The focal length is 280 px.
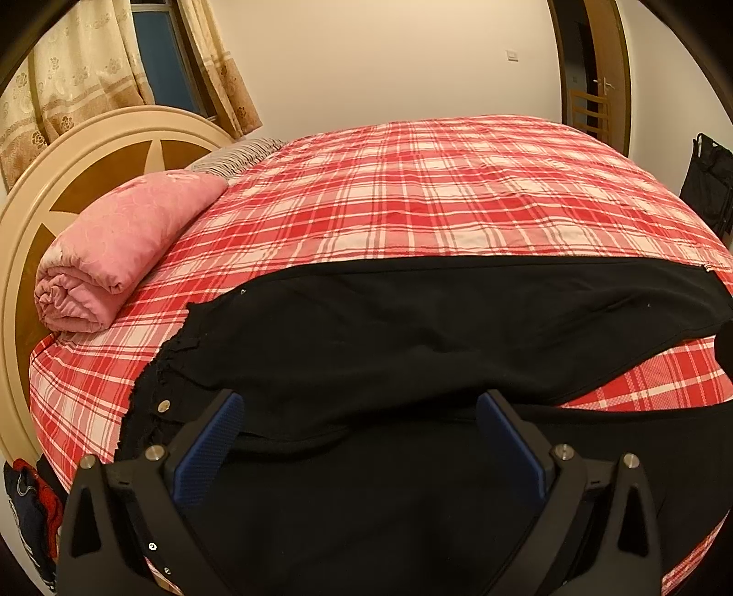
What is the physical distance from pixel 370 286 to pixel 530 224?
0.26 m

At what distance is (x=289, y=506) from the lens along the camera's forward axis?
14.7cm

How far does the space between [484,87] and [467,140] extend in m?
1.40

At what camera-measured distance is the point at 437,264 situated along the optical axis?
31.5 centimetres

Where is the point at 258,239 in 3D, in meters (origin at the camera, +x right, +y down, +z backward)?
(-0.174, -0.127, -0.453)

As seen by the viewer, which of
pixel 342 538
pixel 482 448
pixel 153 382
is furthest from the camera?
pixel 153 382

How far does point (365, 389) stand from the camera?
189 mm

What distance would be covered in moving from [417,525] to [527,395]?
123mm

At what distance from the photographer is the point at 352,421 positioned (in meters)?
0.18

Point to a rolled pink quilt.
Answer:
(119, 248)

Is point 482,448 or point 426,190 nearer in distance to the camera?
point 482,448

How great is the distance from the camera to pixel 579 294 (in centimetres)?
23.4

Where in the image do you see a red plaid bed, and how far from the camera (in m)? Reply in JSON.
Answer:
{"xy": [412, 193], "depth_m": 0.466}

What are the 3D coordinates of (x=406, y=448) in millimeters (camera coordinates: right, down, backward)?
(30, 85, -160)

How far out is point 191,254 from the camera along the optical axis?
1.588 feet

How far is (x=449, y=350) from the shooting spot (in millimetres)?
226

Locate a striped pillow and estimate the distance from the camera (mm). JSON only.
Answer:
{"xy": [238, 154], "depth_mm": 919}

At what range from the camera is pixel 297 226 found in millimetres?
451

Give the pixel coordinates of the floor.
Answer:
(11, 529)

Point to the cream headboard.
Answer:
[55, 184]

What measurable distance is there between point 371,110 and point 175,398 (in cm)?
190.7

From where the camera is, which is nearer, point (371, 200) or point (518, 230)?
point (518, 230)
